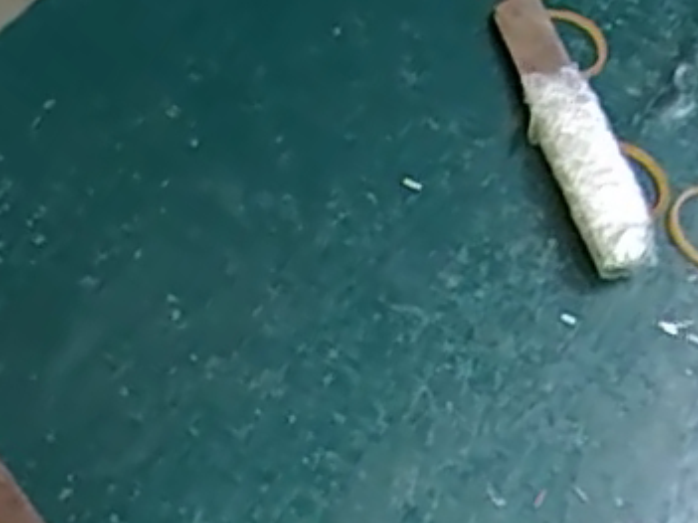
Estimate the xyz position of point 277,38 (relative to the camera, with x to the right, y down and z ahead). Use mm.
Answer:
(-22, -69, 342)

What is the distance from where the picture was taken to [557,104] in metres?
0.320

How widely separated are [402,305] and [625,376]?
0.192ft

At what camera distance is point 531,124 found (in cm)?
32.0

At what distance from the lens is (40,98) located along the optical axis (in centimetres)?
32.1

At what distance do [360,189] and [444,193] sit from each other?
23 millimetres

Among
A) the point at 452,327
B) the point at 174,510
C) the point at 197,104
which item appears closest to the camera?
the point at 174,510

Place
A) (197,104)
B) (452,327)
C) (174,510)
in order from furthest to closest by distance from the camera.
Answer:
(197,104), (452,327), (174,510)

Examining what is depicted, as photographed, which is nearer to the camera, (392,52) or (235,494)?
(235,494)

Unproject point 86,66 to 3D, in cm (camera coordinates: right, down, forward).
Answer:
(-7.9, -5.9, 33.0)

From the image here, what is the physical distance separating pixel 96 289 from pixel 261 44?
0.098 metres

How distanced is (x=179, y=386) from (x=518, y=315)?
8.9cm

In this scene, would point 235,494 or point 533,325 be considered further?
point 533,325

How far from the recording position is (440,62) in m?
0.340

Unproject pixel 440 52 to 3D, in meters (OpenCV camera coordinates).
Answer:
(0.028, -0.065, 0.343)

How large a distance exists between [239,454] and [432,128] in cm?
11.4

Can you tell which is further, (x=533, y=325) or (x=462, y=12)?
(x=462, y=12)

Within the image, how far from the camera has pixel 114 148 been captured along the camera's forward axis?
31.1 cm

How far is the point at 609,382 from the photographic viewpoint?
0.285 m

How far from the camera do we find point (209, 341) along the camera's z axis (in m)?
0.282

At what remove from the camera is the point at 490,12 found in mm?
349

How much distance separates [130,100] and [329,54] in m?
0.063

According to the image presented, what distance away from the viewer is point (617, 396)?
283mm
